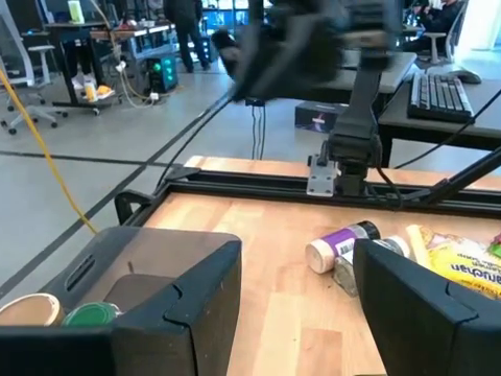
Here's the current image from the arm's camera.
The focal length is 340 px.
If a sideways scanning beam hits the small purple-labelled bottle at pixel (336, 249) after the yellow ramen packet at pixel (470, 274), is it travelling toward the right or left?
Left
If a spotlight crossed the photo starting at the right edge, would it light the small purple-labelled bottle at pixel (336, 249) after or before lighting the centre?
Before
